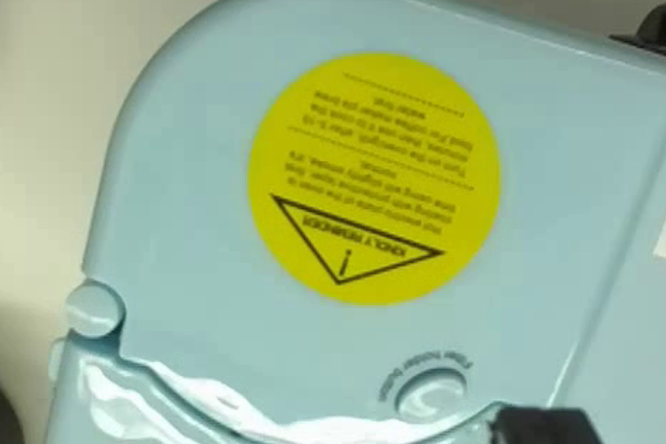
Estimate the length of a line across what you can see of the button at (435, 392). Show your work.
Actual span ≈ 2.0 cm
Endpoints: (394, 406), (465, 383)
Span in pixels = √((465 - 394)² + (406 - 383)²) = 75 px
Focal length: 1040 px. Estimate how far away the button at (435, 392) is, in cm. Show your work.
Depth = focal length · actual span / span in pixels = 1040 · 2.0 / 75 = 27.7 cm
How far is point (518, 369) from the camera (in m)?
0.279
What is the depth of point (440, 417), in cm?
28.2
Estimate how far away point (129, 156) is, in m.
0.266
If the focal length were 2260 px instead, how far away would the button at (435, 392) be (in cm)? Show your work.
Depth = focal length · actual span / span in pixels = 2260 · 2.0 / 75 = 60.3 cm
